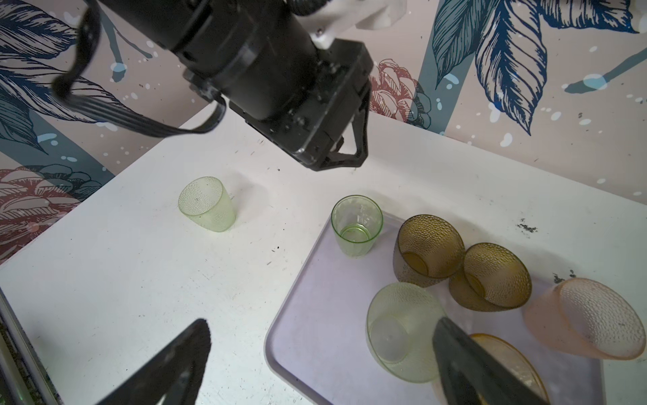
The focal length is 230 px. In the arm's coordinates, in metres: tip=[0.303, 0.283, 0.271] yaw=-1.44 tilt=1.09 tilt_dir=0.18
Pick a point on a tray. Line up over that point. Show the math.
Tray: pixel (317, 355)
Spot straight below the gripper: (338, 359)
Gap right in the image ≈ -0.028 m
Gap up in the image ≈ 0.005 m
Image right, in the arm's axes = (cos(yaw), sin(yaw)) = (cos(-1.44), sin(-1.44)) = (0.130, -0.991)
Image up, in the arm's axes = (-sin(yaw), cos(yaw)) = (0.991, 0.130)
Move = gap right · image right + gap up · image up = -0.028 · (0.130, -0.991) + 0.005 · (0.991, 0.130) = (0.001, 0.028) m
New position = tip + move = (0.303, 0.283) + (0.001, 0.028) = (0.304, 0.311) m
Length of the move = √(0.001² + 0.028²) = 0.028 m
Lined up to begin with (within 0.02 m)? 0.028 ≥ 0.02, so no
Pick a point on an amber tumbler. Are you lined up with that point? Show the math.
Amber tumbler: pixel (430, 248)
Spot straight below the gripper: (338, 359)
Gap right in the image ≈ 0.140 m
Gap up in the image ≈ 0.123 m
Image right, in the arm's axes = (cos(yaw), sin(yaw)) = (cos(-1.44), sin(-1.44)) = (0.130, -0.991)
Image up, in the arm's axes = (-sin(yaw), cos(yaw)) = (0.991, 0.130)
Move = gap right · image right + gap up · image up = 0.140 · (0.130, -0.991) + 0.123 · (0.991, 0.130) = (0.140, -0.123) m
New position = tip + move = (0.303, 0.283) + (0.140, -0.123) = (0.443, 0.160) m
Length of the move = √(0.140² + (-0.123)²) = 0.186 m
Lined up (within 0.02 m)? 0.186 ≥ 0.02, so no
